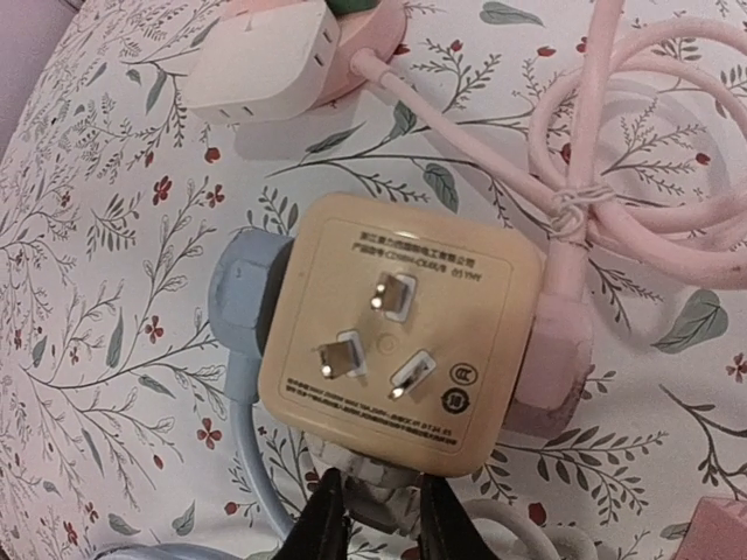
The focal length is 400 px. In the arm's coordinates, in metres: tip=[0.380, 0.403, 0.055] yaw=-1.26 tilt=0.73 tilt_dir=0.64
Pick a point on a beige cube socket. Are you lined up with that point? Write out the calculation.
Beige cube socket: at (418, 397)
Spot straight below the gripper: (379, 483)
Error right in the image ~ 0.014 m
Error up in the image ~ 0.024 m
Image right, in the arm's axes = (cos(yaw), sin(yaw)) = (cos(-1.26), sin(-1.26)) = (0.306, -0.952)
Image up, in the arm's axes = (-sin(yaw), cos(yaw)) = (0.952, 0.306)
Move = error right * image right + error up * image up = 0.014 * (0.306, -0.952) + 0.024 * (0.952, 0.306) = (0.027, -0.006) m
Goal = tip + move = (0.380, 0.403) + (0.027, -0.006) = (0.407, 0.397) m
Distance to move = sqrt(0.027**2 + (-0.006)**2) = 0.028 m
Lined up (within 0.02 m)? 0.028 >= 0.02, so no
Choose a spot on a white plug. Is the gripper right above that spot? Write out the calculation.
White plug: at (265, 61)
Spot straight below the gripper: (379, 483)
Error right in the image ~ -0.041 m
Error up in the image ~ 0.143 m
Image right, in the arm's axes = (cos(yaw), sin(yaw)) = (cos(-1.26), sin(-1.26)) = (0.306, -0.952)
Image up, in the arm's axes = (-sin(yaw), cos(yaw)) = (0.952, 0.306)
Move = error right * image right + error up * image up = -0.041 * (0.306, -0.952) + 0.143 * (0.952, 0.306) = (0.124, 0.083) m
Goal = tip + move = (0.380, 0.403) + (0.124, 0.083) = (0.504, 0.486) m
Distance to move = sqrt(0.124**2 + 0.083**2) = 0.149 m
Lined up (within 0.02 m)? 0.149 >= 0.02, so no
